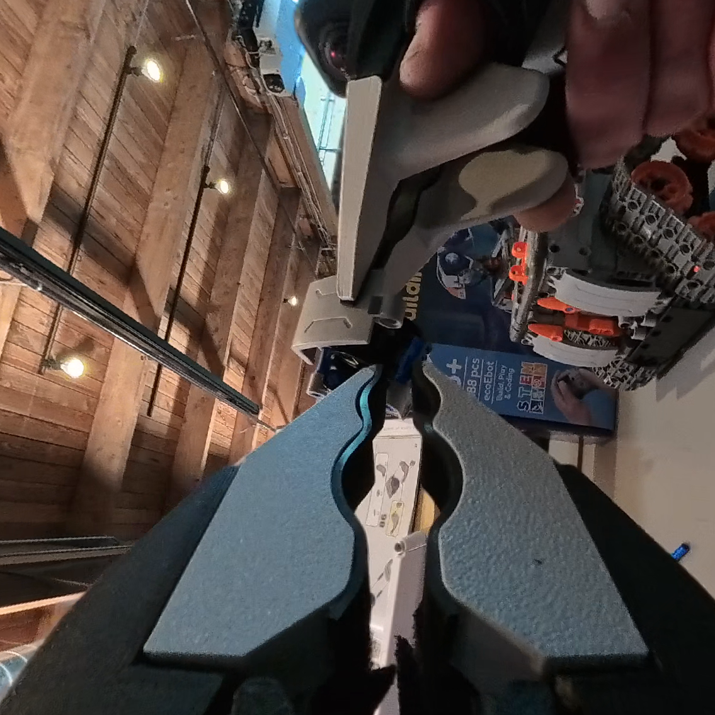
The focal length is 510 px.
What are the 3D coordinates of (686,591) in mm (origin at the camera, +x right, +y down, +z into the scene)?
(47, 33, 64)

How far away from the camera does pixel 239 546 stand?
3.02 inches

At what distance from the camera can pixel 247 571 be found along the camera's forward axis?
2.85 inches

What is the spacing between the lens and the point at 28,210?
2.921 metres

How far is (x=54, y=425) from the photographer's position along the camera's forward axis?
347.7 centimetres

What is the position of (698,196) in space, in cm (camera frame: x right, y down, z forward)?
(19.5, -8.8, 28.5)

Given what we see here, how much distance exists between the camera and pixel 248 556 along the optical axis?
0.075 m

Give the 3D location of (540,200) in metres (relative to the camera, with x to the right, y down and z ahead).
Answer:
(0.058, -0.047, 0.162)

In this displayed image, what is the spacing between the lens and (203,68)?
15.494ft

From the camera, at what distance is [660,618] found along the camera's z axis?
6.0 centimetres

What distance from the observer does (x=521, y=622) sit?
0.061 metres

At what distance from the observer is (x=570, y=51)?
0.494ft
